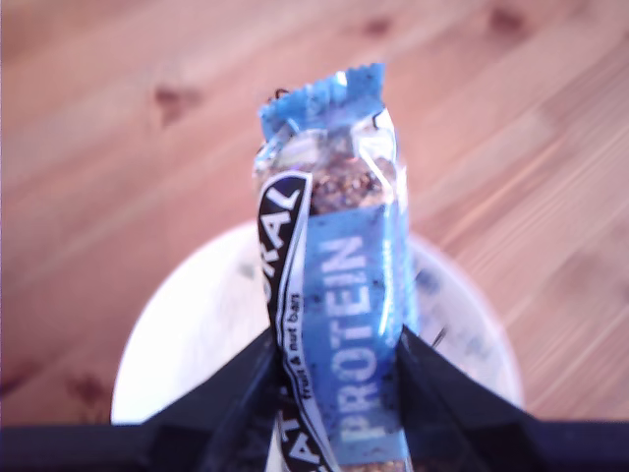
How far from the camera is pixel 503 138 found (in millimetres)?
319

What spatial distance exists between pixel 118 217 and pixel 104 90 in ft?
0.305

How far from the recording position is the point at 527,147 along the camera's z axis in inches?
12.52

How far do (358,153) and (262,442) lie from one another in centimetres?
7.2

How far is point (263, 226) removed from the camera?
0.101m

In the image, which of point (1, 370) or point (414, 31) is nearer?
point (1, 370)

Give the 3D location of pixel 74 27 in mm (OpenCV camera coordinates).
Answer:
(-174, -151, 313)

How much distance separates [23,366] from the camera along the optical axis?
23.8 centimetres

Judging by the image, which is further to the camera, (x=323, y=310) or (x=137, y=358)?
(x=137, y=358)

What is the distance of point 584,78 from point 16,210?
1.337ft

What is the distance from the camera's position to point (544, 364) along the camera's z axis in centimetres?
26.8

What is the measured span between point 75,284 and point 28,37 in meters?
0.183

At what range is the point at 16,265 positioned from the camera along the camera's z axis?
25.5cm

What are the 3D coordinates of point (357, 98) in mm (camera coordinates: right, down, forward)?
(8, -34, 105)

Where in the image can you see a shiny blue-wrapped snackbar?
(334, 285)

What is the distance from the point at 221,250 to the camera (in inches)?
9.19

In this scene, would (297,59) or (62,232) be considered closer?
(62,232)

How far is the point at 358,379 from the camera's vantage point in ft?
0.335
